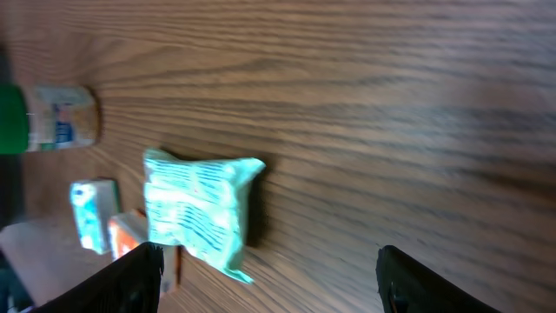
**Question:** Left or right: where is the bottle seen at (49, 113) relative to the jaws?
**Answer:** left

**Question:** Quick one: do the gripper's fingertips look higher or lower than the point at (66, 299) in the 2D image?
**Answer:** higher

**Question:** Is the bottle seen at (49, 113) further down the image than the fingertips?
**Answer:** no

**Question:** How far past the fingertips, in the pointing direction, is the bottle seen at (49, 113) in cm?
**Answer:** 17.8

